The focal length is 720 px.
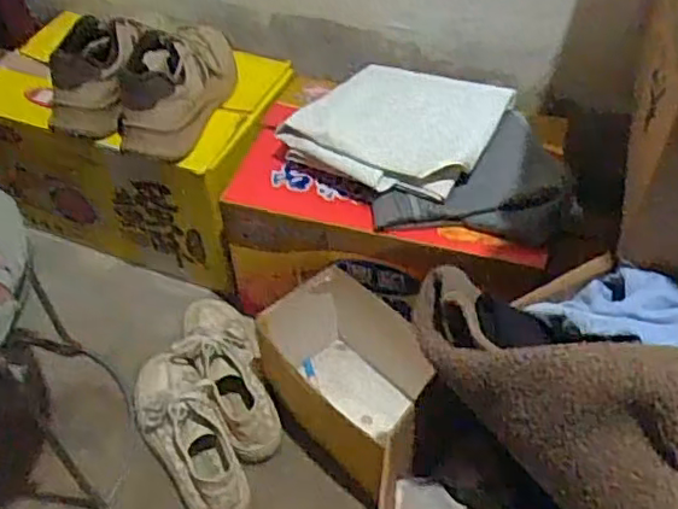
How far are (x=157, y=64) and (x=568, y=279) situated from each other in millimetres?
566

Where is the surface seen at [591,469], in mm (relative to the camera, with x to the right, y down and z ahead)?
(149, 127, 424)

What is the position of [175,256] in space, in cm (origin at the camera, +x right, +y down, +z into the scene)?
(-23.3, 0.3, 102.7)

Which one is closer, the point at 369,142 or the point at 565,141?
the point at 369,142

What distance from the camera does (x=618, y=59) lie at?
0.98 metres

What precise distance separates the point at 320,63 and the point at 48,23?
1.589 feet

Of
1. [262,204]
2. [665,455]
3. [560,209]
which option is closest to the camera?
[665,455]

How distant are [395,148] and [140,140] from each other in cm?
31.3

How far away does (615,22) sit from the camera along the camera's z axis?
0.93 metres

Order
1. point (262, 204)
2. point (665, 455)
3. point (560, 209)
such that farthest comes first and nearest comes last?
point (262, 204)
point (560, 209)
point (665, 455)

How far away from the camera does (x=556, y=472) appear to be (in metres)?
0.45

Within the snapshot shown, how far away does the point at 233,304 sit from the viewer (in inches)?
41.13

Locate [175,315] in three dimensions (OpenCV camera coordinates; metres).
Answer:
(-0.234, 0.087, 1.030)

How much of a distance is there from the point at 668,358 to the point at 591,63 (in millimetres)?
680

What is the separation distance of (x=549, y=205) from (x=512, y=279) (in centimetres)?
9.0

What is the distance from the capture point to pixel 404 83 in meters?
0.94

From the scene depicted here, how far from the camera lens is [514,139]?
91.5 cm

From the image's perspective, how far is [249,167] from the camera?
919mm

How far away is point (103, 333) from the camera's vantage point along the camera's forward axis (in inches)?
39.94

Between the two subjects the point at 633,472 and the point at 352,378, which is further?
the point at 352,378

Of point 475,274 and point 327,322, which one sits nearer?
point 475,274

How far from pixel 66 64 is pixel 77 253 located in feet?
1.04

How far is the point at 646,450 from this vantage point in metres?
0.41
